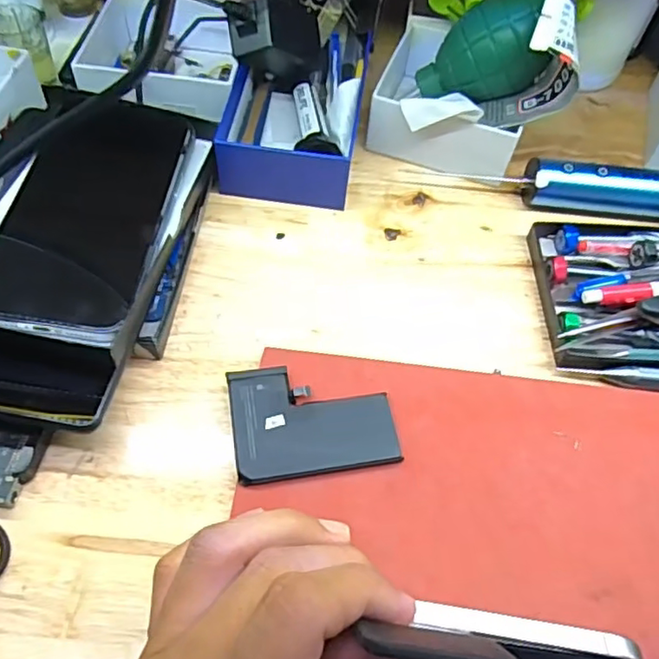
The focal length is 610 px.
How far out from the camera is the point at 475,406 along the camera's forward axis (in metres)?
0.31

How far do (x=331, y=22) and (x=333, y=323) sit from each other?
275 mm

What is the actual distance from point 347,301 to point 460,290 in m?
0.07

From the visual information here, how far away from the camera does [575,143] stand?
44.8cm

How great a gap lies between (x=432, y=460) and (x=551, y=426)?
6.6 cm

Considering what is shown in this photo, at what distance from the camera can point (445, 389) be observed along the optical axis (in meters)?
0.31

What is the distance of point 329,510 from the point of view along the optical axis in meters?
0.27

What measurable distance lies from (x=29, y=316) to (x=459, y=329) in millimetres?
221

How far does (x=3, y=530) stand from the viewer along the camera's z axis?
0.27 meters

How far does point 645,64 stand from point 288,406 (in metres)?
0.43

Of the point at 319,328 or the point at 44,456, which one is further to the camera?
the point at 319,328

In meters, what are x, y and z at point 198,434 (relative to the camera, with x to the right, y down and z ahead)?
(-0.064, 0.051, 0.296)

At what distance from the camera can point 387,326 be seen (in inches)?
13.27

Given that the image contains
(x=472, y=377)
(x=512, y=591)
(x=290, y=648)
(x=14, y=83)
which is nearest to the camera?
(x=290, y=648)

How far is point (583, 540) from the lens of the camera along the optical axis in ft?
0.90

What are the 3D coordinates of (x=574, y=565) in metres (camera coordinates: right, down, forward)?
(0.109, 0.105, 0.269)

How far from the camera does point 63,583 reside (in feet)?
0.84

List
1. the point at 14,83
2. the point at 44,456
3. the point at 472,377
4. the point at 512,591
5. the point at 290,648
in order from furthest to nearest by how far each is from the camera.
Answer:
the point at 14,83 → the point at 472,377 → the point at 44,456 → the point at 512,591 → the point at 290,648

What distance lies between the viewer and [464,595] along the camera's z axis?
0.26 metres

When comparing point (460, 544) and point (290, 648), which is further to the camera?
point (460, 544)

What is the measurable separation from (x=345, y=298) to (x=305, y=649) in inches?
8.72

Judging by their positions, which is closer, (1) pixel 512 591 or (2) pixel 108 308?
(1) pixel 512 591

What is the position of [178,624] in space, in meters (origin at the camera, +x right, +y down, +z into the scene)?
(-0.042, 0.082, 0.170)
